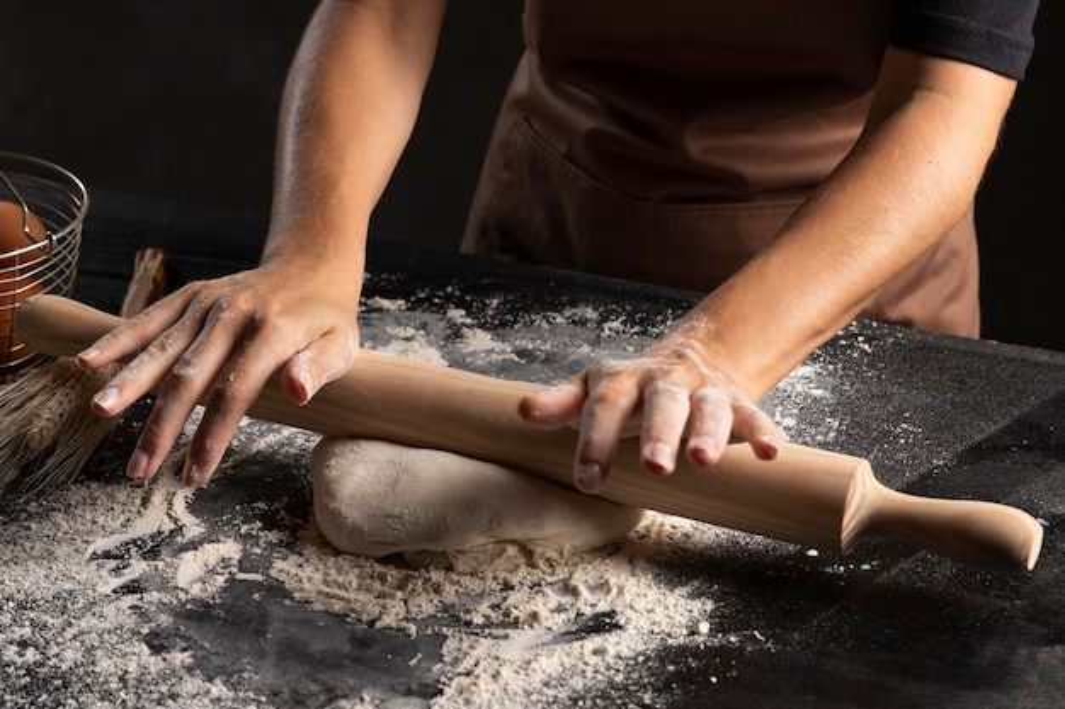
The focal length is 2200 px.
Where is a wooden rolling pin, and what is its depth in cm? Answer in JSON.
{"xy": [509, 441], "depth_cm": 91.0}
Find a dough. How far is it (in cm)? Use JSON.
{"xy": [448, 504], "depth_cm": 89.3}
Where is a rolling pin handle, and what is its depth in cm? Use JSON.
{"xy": [956, 529], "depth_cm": 86.0}
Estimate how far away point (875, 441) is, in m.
0.999
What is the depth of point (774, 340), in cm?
93.2
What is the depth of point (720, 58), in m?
1.139
